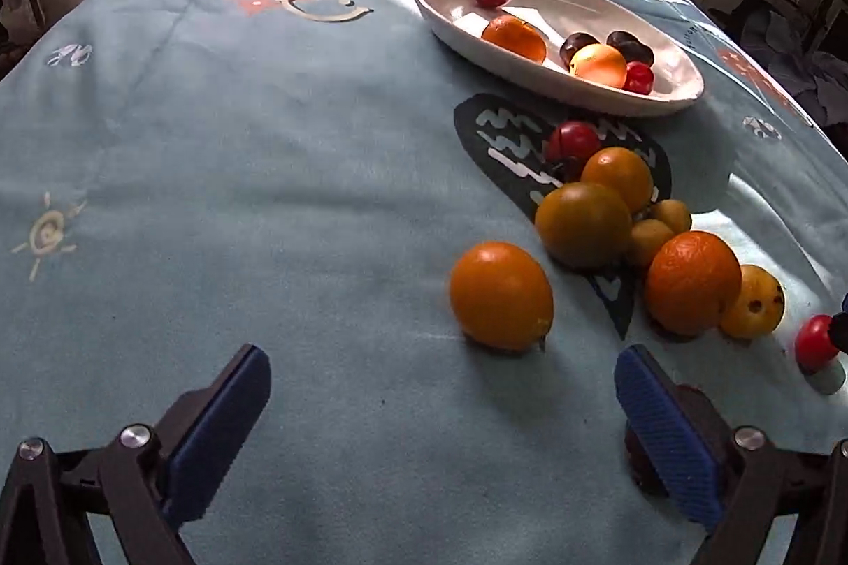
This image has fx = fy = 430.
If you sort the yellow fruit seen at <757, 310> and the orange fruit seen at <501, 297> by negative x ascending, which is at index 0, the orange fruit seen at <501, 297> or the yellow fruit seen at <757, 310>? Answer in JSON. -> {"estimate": "the yellow fruit"}
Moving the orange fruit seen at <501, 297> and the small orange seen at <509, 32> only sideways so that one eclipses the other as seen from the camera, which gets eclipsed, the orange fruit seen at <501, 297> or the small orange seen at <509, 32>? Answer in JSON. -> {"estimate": "the small orange"}
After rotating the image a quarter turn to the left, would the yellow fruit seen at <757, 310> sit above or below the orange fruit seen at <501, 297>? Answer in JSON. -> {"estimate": "above"}
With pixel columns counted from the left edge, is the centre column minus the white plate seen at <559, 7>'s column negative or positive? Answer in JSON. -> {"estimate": "negative"}
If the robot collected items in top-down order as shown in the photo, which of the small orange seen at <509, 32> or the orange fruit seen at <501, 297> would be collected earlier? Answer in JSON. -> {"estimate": "the small orange"}
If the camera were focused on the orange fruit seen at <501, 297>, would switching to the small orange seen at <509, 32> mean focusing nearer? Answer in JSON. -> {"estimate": "no"}
